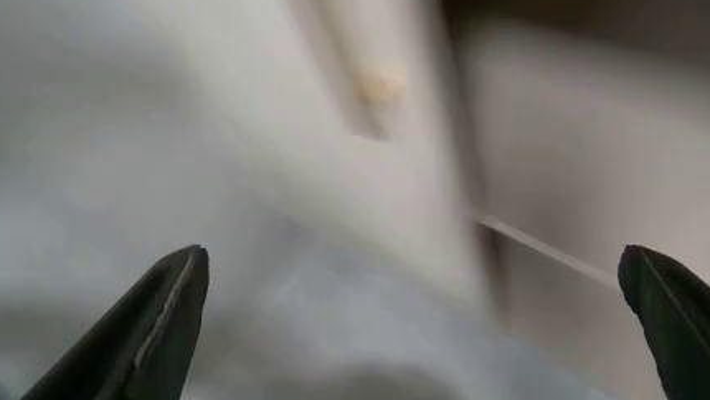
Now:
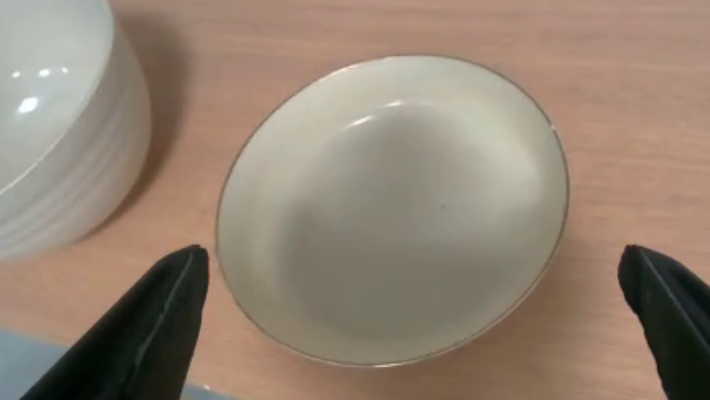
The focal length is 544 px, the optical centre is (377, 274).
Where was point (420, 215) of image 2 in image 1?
out of view
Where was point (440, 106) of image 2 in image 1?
out of view
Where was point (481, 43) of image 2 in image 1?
out of view
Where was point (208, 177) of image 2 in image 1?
out of view
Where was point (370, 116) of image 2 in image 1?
out of view
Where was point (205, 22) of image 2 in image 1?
out of view
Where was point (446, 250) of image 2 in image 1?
out of view
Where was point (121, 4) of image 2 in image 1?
out of view
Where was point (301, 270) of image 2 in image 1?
out of view
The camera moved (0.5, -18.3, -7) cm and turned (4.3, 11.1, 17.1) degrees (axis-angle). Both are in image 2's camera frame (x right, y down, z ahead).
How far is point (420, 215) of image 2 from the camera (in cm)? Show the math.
Match in image 1: out of view, so can't triangulate
Estimated depth ≈ 24.0 cm
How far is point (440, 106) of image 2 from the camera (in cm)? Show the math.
Match in image 1: out of view, so can't triangulate
Estimated depth ≈ 26.0 cm
